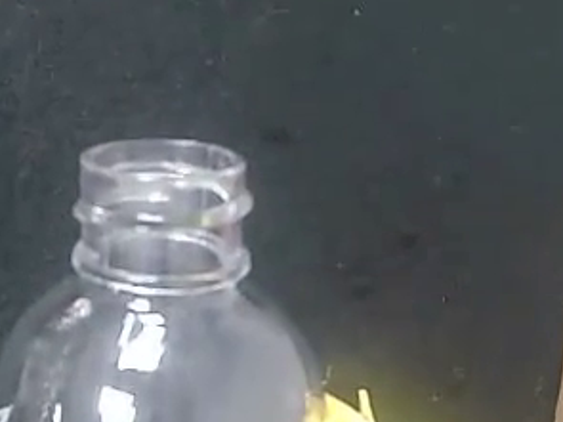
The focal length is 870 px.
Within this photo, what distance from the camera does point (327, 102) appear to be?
32.4 centimetres

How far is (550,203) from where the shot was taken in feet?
1.031

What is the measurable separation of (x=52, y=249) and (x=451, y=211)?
0.436 ft

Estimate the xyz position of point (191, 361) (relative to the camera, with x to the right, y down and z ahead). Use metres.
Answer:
(-0.010, 0.017, 0.099)

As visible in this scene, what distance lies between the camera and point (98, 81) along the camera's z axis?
30.7cm

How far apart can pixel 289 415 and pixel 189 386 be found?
0.52 inches

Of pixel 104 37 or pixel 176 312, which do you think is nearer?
pixel 176 312

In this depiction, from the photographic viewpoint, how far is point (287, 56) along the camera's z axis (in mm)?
335

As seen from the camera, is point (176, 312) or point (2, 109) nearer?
point (176, 312)

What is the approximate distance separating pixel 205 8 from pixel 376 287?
0.136 metres

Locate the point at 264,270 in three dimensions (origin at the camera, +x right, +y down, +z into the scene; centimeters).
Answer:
(-0.5, 1.8, 26.9)

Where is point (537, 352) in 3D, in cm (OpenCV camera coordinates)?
(7.5, 4.3, 27.2)

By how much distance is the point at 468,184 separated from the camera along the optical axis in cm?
31.1

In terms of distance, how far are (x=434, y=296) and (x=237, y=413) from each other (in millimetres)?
186

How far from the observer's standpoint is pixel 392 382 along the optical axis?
25.3 cm

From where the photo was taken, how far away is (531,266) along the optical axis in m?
0.294

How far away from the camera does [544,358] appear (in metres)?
0.271

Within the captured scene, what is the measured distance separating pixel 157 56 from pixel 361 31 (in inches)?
3.26

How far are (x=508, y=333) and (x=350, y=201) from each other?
64 millimetres

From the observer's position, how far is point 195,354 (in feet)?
0.327
